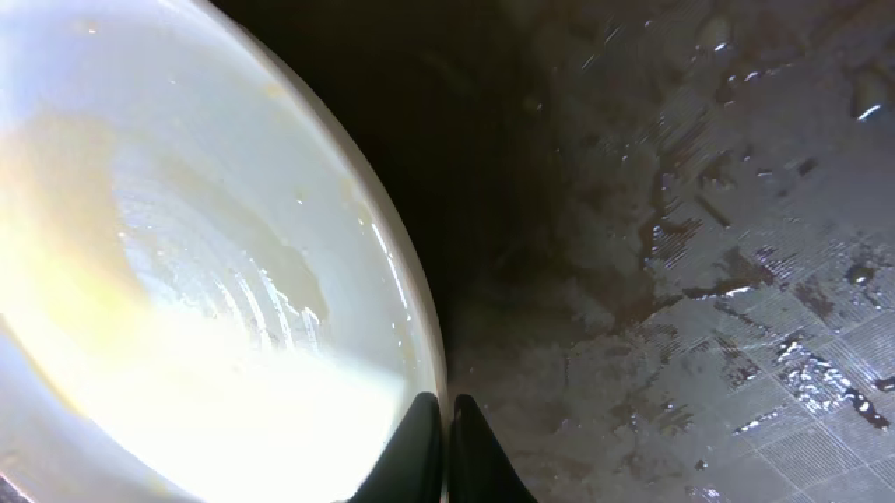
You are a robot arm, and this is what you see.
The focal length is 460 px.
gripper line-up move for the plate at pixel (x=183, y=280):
Left: 7.0 cm, up: 1.3 cm.
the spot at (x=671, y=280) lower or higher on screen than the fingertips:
Higher.
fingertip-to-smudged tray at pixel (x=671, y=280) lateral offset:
Right: 4.3 cm.
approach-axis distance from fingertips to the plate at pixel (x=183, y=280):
3.4 cm.
